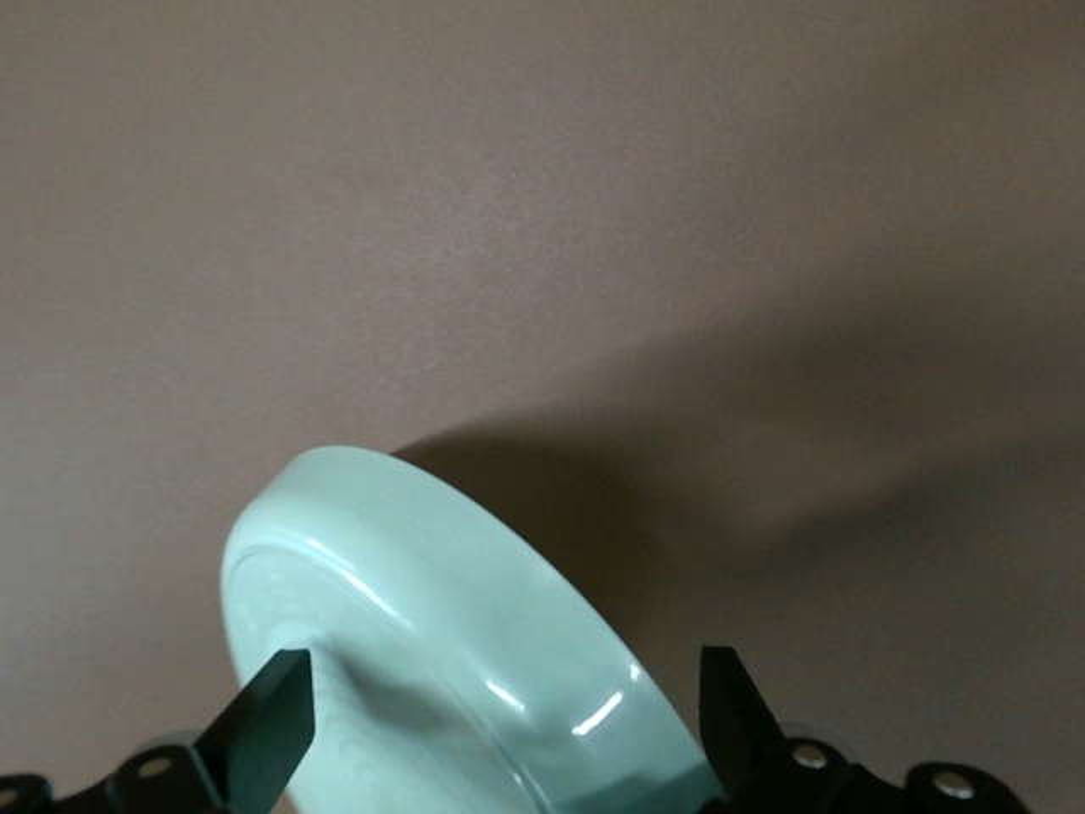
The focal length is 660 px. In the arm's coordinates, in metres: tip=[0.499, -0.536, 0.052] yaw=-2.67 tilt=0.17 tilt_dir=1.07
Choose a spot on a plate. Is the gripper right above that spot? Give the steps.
Plate: pixel (477, 691)
Where the gripper would land: (506, 662)
Offset right in the image ≈ 0.004 m
Offset up in the image ≈ 0.018 m, ignoring height (the point only appears below the landing spot because of the viewpoint)
Image right, in the arm's axes = (cos(yaw), sin(yaw)) = (cos(-2.67), sin(-2.67)) = (-0.891, -0.454)
Image up, in the arm's axes = (-sin(yaw), cos(yaw)) = (0.454, -0.891)
Move = offset right × image right + offset up × image up = 0.004 × (-0.891, -0.454) + 0.018 × (0.454, -0.891) = (0.005, -0.018) m
Target = tip + move = (0.499, -0.536) + (0.005, -0.018) = (0.504, -0.554) m
Length of the move = √(0.005² + (-0.018)²) = 0.019 m
Lined up (within 0.02 m)? 0.019 < 0.02, so yes
